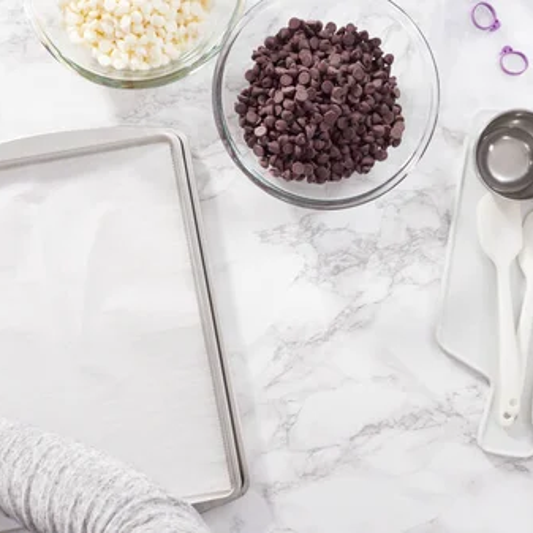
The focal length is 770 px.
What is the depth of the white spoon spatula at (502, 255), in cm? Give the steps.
Opposite edges: (489, 192), (514, 422)
Actual span ≈ 30.1 cm
Span in pixels = √((514 − 489)² + (422 − 192)²) = 231 px
Distance = focal length × actual span / span in pixels = 770 × 30.1 / 231 = 100.3 cm
